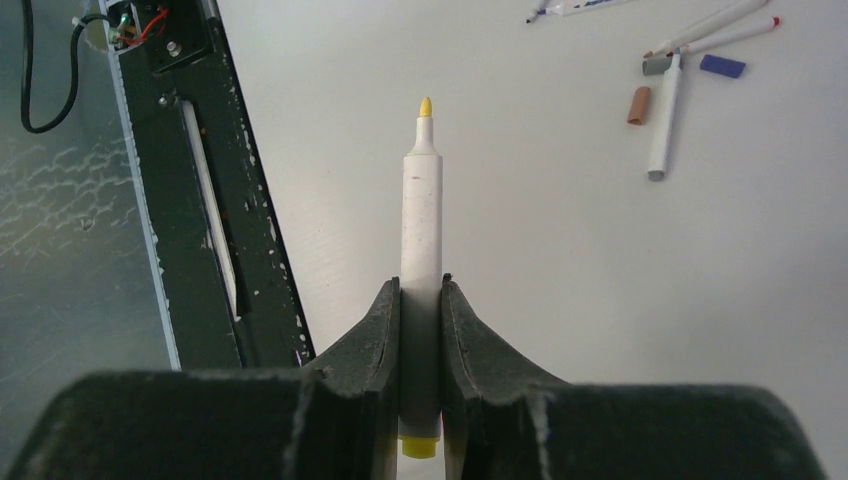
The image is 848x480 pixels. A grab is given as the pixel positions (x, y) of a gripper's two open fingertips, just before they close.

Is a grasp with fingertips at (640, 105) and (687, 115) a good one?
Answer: Yes

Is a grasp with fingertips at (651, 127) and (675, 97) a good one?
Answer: No

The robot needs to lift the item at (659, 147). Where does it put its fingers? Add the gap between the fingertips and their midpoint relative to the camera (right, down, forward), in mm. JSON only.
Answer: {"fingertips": [[641, 110], [687, 110]], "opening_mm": 35, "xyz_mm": [195, -107, 354]}

